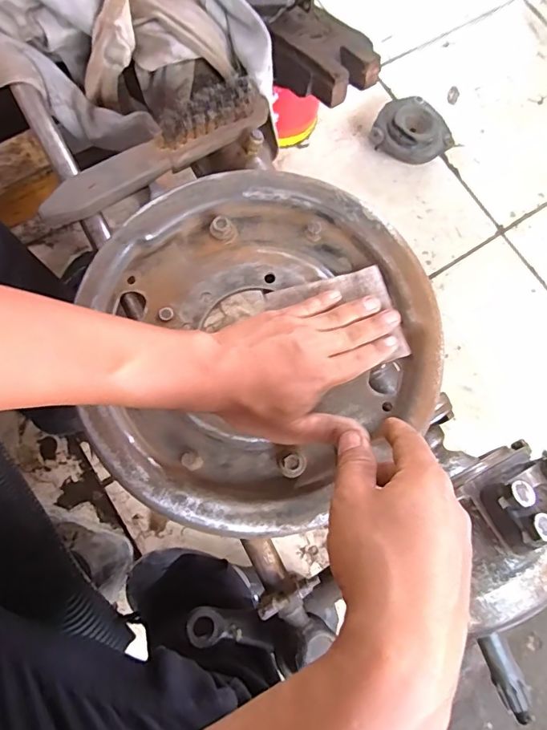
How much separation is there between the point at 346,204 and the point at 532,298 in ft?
1.814

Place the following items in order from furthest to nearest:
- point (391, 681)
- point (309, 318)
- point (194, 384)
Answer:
point (309, 318), point (194, 384), point (391, 681)

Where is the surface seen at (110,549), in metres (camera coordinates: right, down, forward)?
(-0.201, 0.227, 0.586)

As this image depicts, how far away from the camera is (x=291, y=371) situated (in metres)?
0.335

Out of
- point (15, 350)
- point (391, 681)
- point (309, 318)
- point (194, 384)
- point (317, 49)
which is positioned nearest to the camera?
point (391, 681)

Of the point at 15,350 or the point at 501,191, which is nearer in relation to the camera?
the point at 15,350

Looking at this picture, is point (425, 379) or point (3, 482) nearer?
point (425, 379)

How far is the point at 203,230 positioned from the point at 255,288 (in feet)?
0.237

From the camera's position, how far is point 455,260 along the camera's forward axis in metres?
0.820

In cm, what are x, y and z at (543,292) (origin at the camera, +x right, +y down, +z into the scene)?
(46.1, -12.4, 81.2)

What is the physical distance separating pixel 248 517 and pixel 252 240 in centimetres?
23.3

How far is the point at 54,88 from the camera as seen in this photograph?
462mm

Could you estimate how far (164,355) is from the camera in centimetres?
30.3

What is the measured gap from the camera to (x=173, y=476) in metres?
0.368

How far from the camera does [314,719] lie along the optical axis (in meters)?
0.184

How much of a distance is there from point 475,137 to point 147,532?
0.876 meters

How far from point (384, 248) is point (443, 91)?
2.214 ft

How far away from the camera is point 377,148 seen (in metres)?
0.837

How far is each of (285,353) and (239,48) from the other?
0.335 meters

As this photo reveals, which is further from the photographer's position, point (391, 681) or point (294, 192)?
point (294, 192)

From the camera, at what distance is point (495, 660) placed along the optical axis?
17.93 inches

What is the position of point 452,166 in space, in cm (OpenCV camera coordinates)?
(32.2, -35.7, 85.4)

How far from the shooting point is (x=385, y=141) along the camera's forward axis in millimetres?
821
